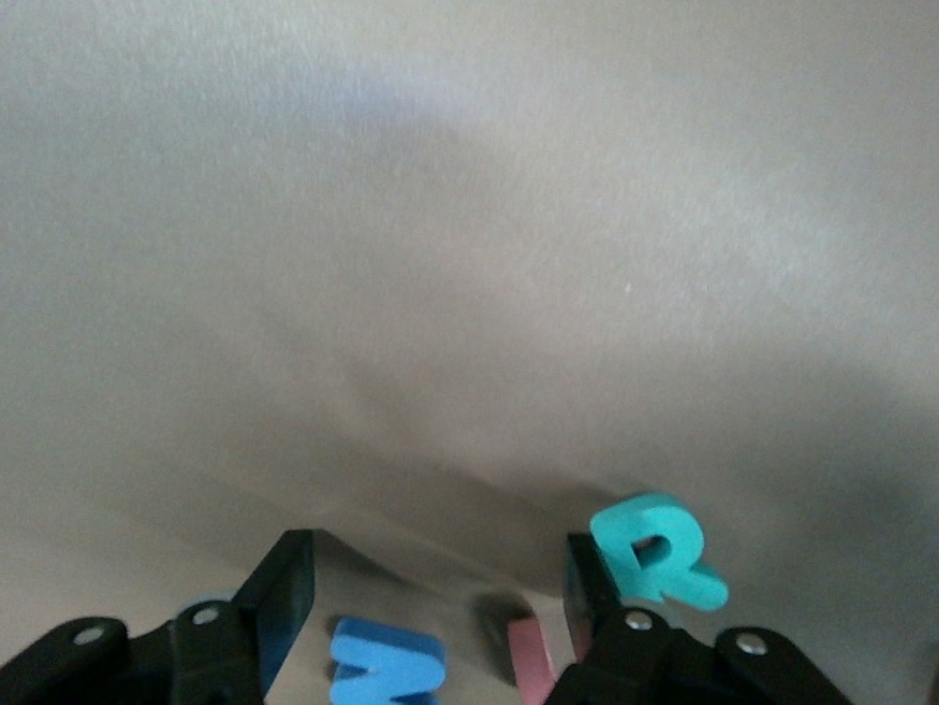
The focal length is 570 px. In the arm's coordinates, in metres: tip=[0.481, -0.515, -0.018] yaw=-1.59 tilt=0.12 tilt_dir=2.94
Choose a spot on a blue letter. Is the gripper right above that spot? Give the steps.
Blue letter: pixel (385, 666)
Going straight down, the gripper lands at: (438, 574)
Error right in the image ≈ -0.014 m
Error up in the image ≈ -0.017 m
Image right, in the arm's axes = (cos(yaw), sin(yaw)) = (cos(-1.59), sin(-1.59)) = (-0.019, -1.000)
Image up, in the arm's axes = (-sin(yaw), cos(yaw)) = (1.000, -0.019)
Move = error right × image right + error up × image up = -0.014 × (-0.019, -1.000) + (-0.017) × (1.000, -0.019) = (-0.017, 0.014) m
Goal = tip + move = (0.481, -0.515) + (-0.017, 0.014) = (0.464, -0.501) m
Length of the move = √((-0.017)² + 0.014²) = 0.022 m
Lined up (within 0.02 m)? 0.022 ≥ 0.02, so no
